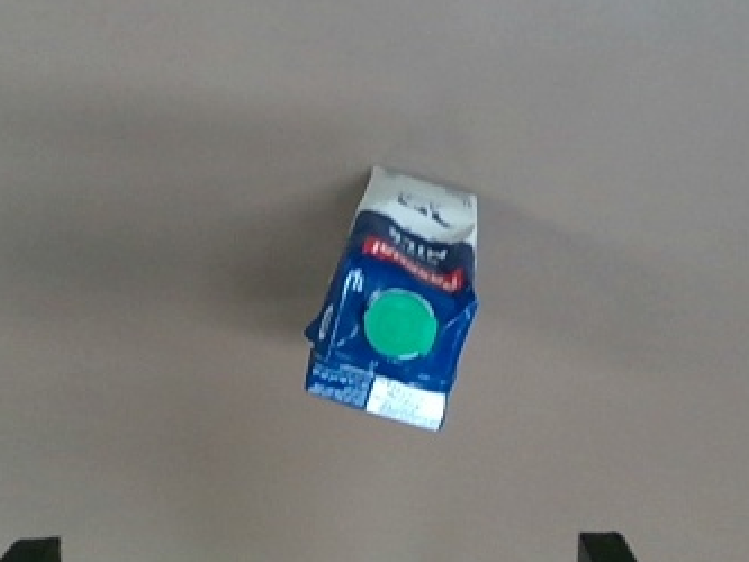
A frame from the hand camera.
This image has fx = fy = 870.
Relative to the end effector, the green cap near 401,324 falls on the right.
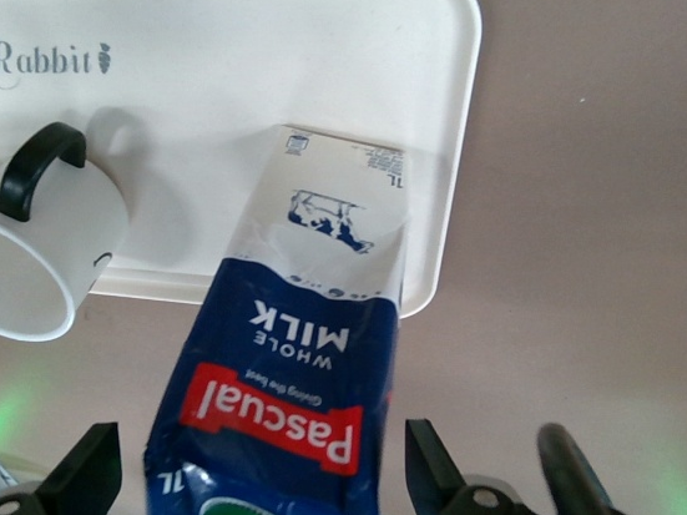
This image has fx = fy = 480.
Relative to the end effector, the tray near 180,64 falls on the left.
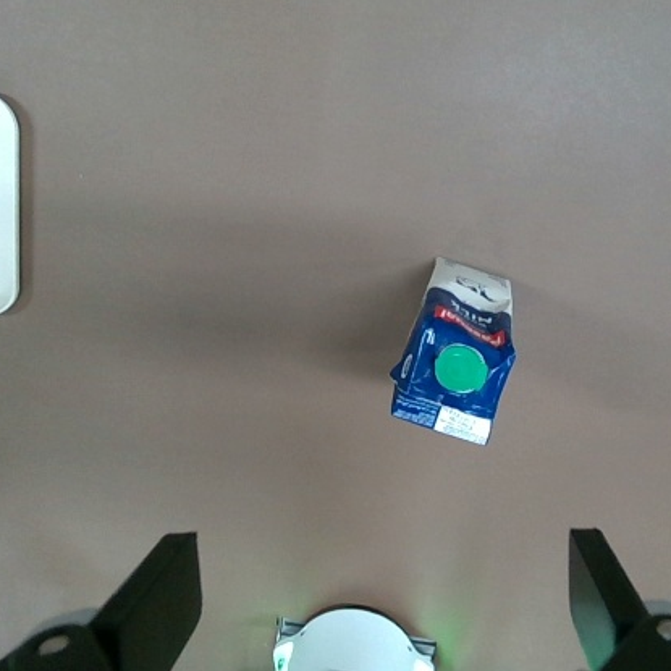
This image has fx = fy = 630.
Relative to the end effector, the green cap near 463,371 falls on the right.
